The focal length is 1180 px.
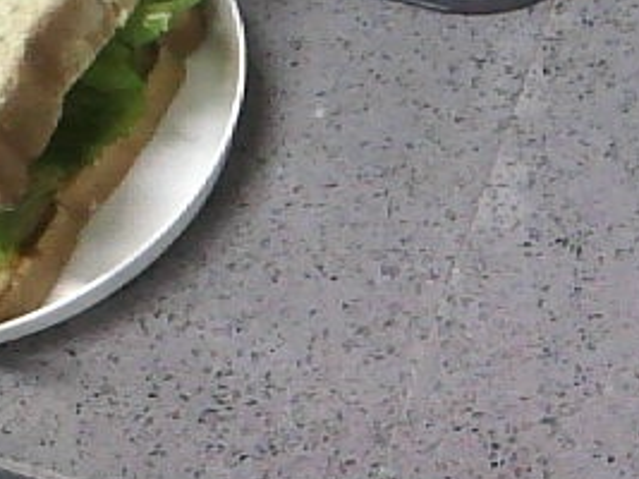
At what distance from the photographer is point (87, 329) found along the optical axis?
1.190ft

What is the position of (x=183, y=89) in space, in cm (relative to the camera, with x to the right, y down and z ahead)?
(-4.5, -4.9, 40.2)

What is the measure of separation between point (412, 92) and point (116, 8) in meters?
0.099

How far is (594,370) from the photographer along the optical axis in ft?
1.073

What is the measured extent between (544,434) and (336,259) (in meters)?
0.085

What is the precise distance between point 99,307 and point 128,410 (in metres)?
0.037

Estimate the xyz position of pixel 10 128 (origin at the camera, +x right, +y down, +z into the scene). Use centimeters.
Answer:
(-7.9, -2.8, 31.9)

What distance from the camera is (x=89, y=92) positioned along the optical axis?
374 millimetres

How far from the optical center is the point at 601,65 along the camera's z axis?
0.385 m

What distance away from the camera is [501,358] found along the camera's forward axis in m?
0.335

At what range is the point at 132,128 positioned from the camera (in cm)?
37.8

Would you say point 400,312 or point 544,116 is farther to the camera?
point 544,116

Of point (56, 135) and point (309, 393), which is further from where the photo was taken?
point (56, 135)

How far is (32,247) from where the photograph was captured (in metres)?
0.357

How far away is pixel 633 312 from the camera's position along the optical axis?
0.335 m

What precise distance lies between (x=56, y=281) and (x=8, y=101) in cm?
6.6

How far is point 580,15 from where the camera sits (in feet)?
1.303

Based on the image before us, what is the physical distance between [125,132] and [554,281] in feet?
0.458

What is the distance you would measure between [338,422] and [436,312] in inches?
1.75

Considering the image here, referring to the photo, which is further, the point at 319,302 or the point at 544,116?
the point at 544,116

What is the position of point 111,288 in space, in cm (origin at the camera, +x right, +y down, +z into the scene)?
(-6.1, 1.5, 35.3)
